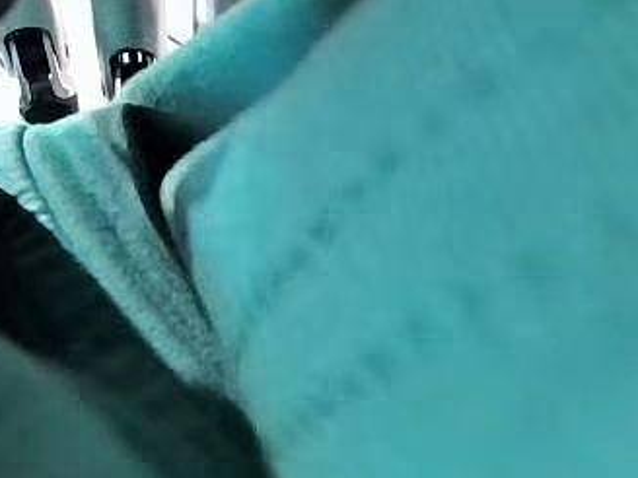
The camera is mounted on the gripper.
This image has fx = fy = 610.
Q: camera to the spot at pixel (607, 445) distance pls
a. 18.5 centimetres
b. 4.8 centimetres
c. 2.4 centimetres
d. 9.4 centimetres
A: b.
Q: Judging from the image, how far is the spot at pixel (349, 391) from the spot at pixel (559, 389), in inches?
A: 0.6 inches.
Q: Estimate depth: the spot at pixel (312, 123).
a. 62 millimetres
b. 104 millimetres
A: a.
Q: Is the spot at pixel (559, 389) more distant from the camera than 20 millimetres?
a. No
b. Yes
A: b.
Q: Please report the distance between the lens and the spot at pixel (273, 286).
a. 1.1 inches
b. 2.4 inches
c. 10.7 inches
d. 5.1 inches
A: b.
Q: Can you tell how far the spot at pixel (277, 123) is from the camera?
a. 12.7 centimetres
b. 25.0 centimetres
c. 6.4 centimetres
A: c.
